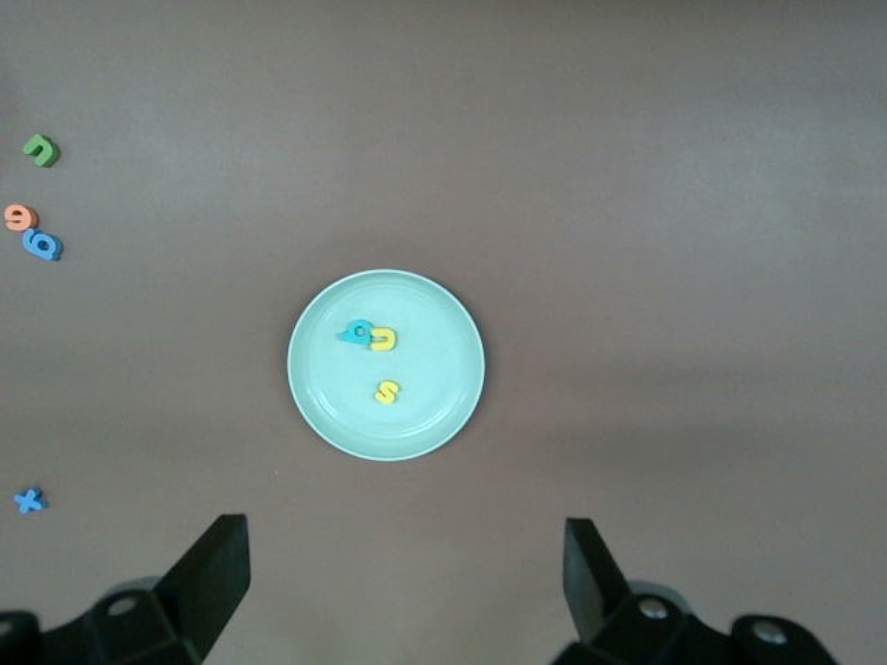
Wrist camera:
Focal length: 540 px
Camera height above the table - 554 millimetres.
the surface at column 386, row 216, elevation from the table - 0 millimetres.
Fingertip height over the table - 403 millimetres.
